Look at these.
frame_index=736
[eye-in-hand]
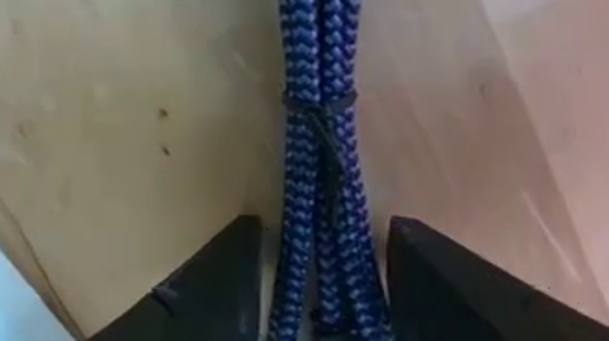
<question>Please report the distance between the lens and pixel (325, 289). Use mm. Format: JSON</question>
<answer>{"answer_mm": 104}</answer>
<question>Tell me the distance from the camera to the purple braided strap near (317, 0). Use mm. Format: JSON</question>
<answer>{"answer_mm": 92}</answer>
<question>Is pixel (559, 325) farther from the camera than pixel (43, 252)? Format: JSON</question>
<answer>{"answer": false}</answer>
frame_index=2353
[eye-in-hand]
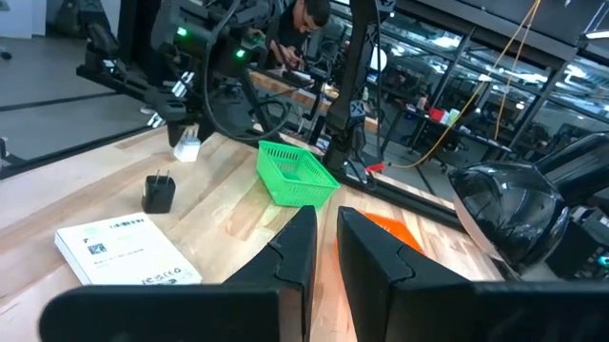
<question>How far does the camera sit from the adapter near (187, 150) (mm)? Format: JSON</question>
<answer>{"answer_mm": 525}</answer>
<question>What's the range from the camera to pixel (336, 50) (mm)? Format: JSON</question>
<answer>{"answer_mm": 1639}</answer>
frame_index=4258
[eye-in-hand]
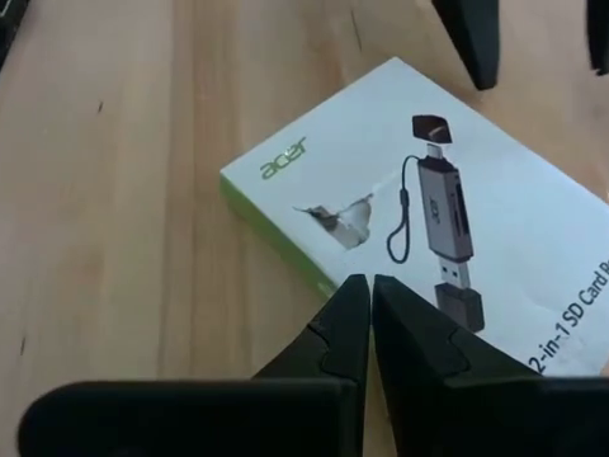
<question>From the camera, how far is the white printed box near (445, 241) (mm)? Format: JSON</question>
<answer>{"answer_mm": 113}</answer>
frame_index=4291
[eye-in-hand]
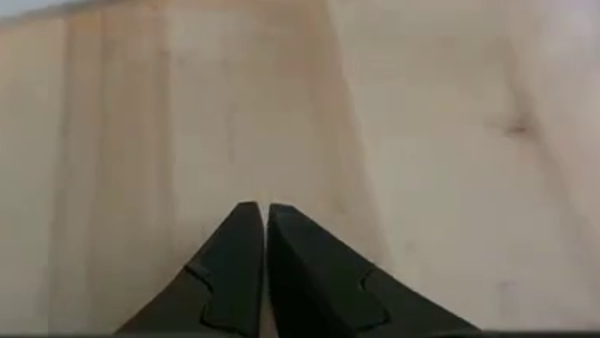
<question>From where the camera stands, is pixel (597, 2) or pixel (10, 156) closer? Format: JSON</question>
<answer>{"answer": "pixel (10, 156)"}</answer>
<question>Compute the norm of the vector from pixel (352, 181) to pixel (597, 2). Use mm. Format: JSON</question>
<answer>{"answer_mm": 94}</answer>
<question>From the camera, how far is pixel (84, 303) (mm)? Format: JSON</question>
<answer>{"answer_mm": 99}</answer>
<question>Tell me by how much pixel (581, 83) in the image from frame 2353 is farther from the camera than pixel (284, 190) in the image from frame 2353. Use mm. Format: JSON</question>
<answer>{"answer_mm": 2920}</answer>
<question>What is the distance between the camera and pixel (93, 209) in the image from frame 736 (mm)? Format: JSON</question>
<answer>{"answer_mm": 102}</answer>
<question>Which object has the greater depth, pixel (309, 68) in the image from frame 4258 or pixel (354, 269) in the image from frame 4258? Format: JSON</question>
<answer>{"answer": "pixel (309, 68) in the image from frame 4258"}</answer>
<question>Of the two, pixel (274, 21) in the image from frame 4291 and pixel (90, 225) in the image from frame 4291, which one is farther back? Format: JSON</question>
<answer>{"answer": "pixel (274, 21) in the image from frame 4291"}</answer>
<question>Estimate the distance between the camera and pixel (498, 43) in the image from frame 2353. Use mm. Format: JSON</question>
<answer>{"answer_mm": 3482}</answer>
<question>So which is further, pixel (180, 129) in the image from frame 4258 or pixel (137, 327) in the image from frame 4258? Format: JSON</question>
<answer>{"answer": "pixel (180, 129) in the image from frame 4258"}</answer>
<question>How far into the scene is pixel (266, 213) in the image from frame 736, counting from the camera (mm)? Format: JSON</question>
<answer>{"answer_mm": 105}</answer>
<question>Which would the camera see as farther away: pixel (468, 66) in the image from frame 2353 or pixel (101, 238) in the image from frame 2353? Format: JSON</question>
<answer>{"answer": "pixel (468, 66) in the image from frame 2353"}</answer>
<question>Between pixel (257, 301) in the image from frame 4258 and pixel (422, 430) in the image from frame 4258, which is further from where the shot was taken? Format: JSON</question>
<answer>{"answer": "pixel (257, 301) in the image from frame 4258"}</answer>
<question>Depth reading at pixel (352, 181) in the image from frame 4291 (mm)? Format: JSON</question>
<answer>{"answer_mm": 120}</answer>
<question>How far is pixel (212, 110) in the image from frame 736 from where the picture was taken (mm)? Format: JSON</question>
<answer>{"answer_mm": 99}</answer>
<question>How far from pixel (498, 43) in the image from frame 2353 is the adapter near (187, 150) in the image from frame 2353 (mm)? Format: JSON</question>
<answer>{"answer_mm": 4073}</answer>
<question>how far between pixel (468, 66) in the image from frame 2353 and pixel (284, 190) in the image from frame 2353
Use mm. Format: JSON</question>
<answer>{"answer_mm": 3874}</answer>
